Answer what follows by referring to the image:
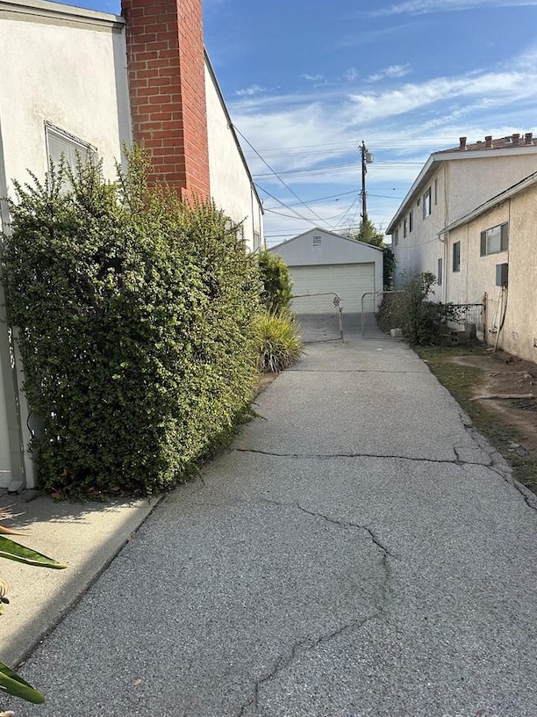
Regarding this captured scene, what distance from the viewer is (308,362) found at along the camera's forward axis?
10.5 m

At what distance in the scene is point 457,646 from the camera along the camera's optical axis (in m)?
2.34

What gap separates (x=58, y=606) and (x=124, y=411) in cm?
140

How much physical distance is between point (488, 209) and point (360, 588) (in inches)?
435

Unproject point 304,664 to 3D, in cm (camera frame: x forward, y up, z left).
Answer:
(225, -136, -16)

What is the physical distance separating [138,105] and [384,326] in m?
13.0

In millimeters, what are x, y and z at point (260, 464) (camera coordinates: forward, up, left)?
(4795, -1007, 80)

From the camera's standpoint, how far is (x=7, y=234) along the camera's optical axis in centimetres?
380

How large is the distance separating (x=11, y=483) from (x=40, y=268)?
1755 mm

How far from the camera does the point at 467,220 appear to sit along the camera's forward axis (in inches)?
522

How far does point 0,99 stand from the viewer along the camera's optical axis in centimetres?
368

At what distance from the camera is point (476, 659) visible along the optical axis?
7.40 ft

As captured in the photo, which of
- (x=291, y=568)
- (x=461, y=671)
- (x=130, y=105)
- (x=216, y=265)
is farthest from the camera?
(x=130, y=105)

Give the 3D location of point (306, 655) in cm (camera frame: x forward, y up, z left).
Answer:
(231, -135, -17)

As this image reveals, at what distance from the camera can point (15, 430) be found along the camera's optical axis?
155 inches

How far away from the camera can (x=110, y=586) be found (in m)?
2.85

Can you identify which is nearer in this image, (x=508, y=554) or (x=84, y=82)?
(x=508, y=554)

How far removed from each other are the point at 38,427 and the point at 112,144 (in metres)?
3.24

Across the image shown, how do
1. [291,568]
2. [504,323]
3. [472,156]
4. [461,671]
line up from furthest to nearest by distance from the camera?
[472,156], [504,323], [291,568], [461,671]

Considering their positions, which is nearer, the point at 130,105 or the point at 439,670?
the point at 439,670

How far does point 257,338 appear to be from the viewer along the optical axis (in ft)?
19.7

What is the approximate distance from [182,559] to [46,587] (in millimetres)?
784
